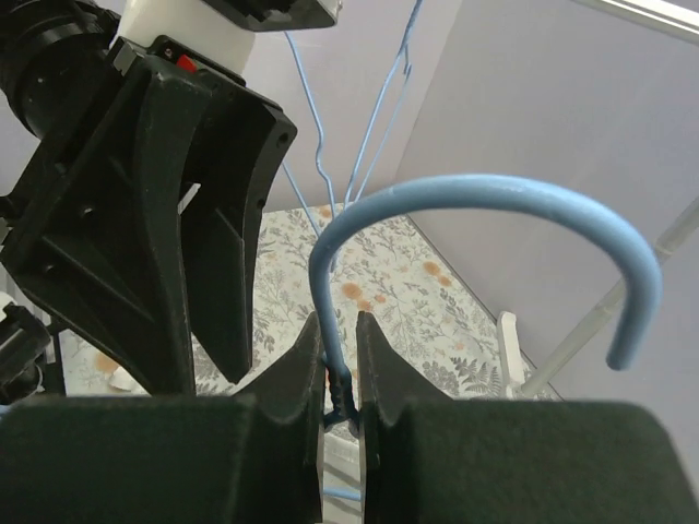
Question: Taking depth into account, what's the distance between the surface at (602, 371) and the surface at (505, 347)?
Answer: 0.157 meters

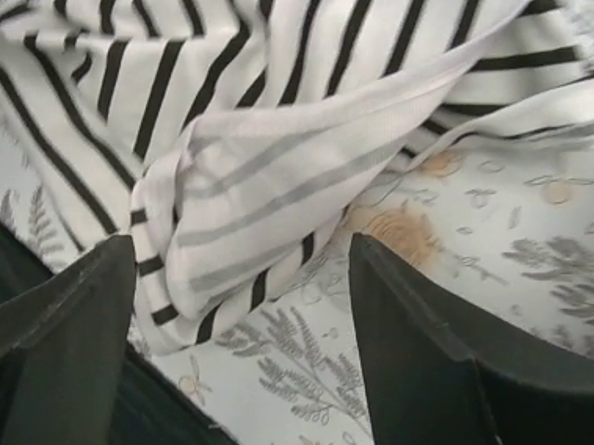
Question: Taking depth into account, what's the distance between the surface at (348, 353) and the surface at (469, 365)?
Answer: 0.195 meters

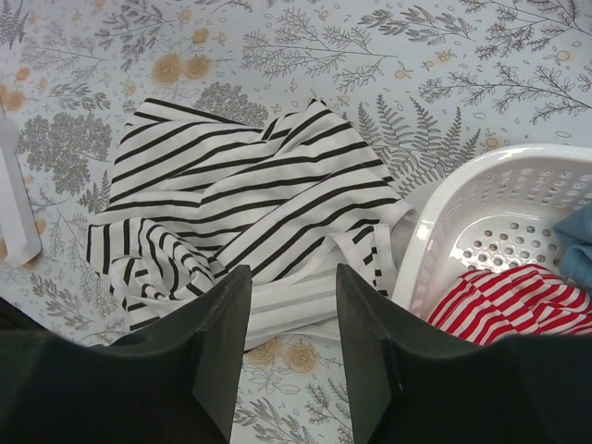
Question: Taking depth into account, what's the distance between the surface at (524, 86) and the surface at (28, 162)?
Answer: 0.571 meters

